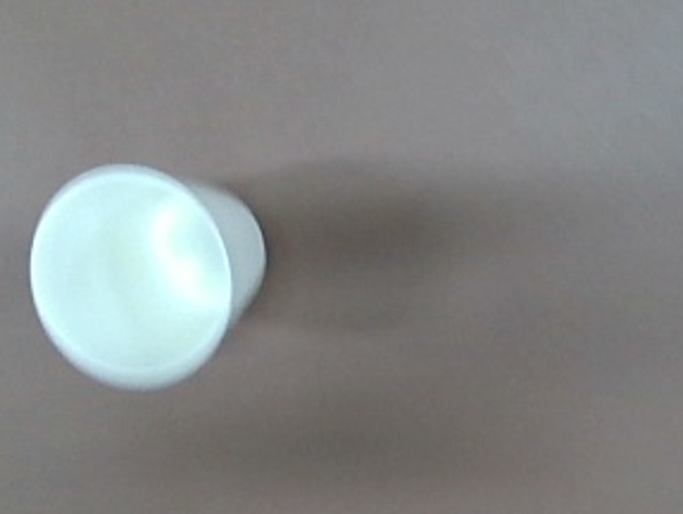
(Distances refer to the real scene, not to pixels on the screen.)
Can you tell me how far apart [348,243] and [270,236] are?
3.5cm

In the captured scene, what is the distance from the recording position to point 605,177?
373mm

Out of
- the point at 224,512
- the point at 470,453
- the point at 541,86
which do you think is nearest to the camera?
the point at 541,86

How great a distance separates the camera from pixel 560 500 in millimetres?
393

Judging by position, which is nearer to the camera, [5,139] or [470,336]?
[470,336]

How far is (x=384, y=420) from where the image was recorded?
15.92 inches

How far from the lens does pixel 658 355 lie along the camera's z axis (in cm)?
37.7

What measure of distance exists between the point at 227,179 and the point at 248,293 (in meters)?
0.060

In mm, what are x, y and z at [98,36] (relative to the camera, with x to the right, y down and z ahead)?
(-103, -93, 408)

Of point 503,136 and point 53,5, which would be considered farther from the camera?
point 53,5

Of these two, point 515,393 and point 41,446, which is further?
point 41,446

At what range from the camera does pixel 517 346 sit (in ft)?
1.274

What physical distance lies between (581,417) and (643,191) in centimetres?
9.8

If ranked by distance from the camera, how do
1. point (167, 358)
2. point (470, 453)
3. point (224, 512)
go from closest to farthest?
point (167, 358) < point (470, 453) < point (224, 512)

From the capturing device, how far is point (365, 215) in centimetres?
39.4

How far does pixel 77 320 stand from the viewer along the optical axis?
1.109 ft

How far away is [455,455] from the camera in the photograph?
40.0cm

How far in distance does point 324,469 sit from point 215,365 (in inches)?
2.70

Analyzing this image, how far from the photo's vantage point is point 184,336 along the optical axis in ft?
1.122

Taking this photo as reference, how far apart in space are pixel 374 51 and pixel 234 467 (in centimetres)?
19.5

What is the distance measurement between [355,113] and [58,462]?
218 millimetres

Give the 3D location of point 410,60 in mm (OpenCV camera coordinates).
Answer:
(28, -79, 383)

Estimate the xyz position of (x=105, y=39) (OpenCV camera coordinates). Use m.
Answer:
(-0.100, -0.092, 0.407)
